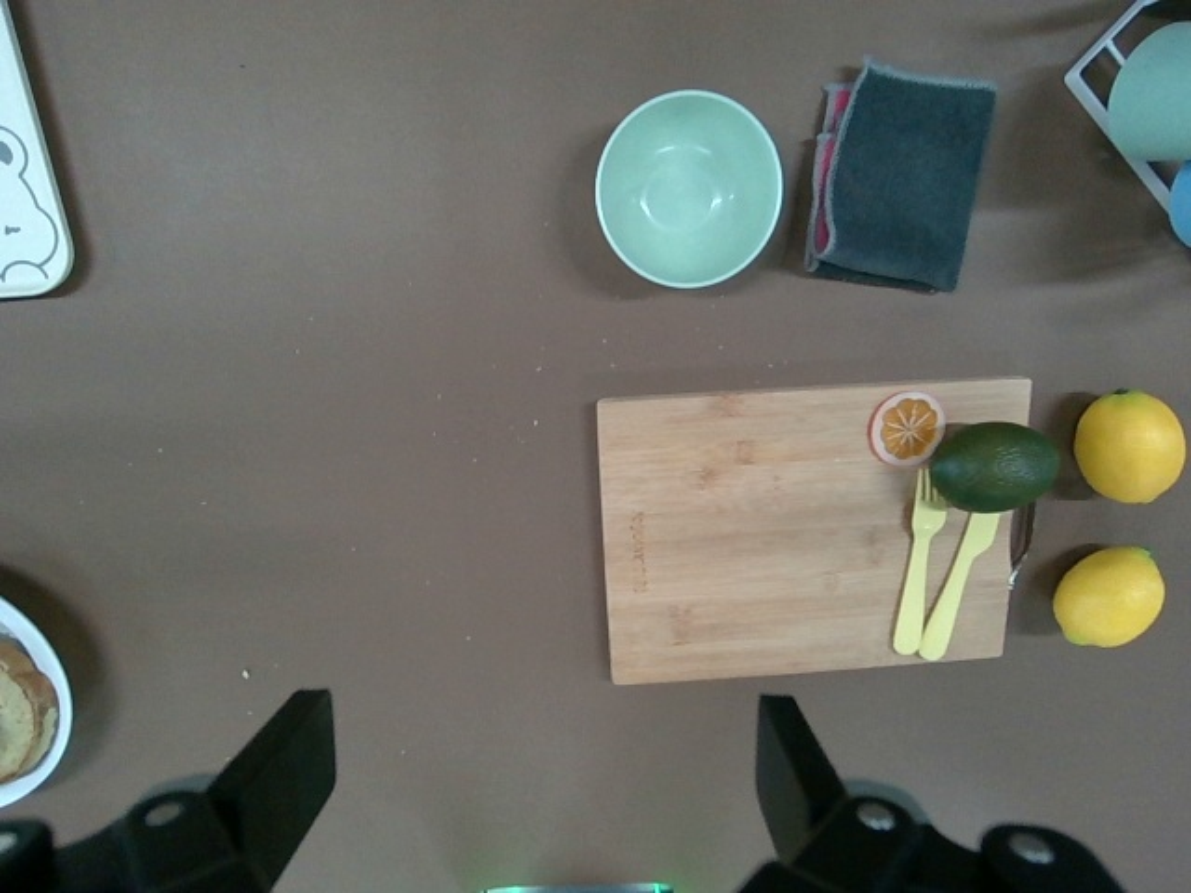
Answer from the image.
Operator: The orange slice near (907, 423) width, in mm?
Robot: roughly 56 millimetres
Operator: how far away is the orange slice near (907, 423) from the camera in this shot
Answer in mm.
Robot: roughly 540 millimetres
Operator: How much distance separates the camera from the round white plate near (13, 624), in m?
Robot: roughly 0.546 metres
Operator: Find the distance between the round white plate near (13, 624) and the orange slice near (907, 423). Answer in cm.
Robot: roughly 69.6 centimetres
